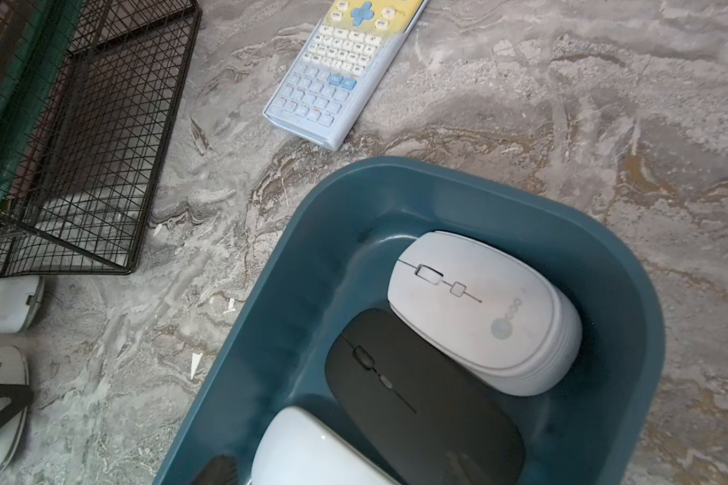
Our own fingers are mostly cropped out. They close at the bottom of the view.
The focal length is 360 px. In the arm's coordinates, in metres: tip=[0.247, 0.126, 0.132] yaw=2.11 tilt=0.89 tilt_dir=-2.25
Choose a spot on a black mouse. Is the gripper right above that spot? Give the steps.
Black mouse: at (417, 404)
Spot straight below the gripper: (419, 445)
Offset right in the image ~ 0.000 m
Offset up in the image ~ 0.017 m
Image right, in the arm's axes = (cos(yaw), sin(yaw)) = (cos(2.11), sin(2.11)) = (-0.513, 0.858)
Image up, in the arm's axes = (-sin(yaw), cos(yaw)) = (-0.858, -0.513)
Move = offset right * image right + offset up * image up = 0.000 * (-0.513, 0.858) + 0.017 * (-0.858, -0.513) = (-0.015, -0.009) m
Goal = tip + move = (0.247, 0.126) + (-0.015, -0.009) = (0.232, 0.117) m
Distance to move = sqrt((-0.015)**2 + (-0.009)**2) = 0.017 m
Lined up (within 0.02 m)? 0.017 < 0.02, so yes
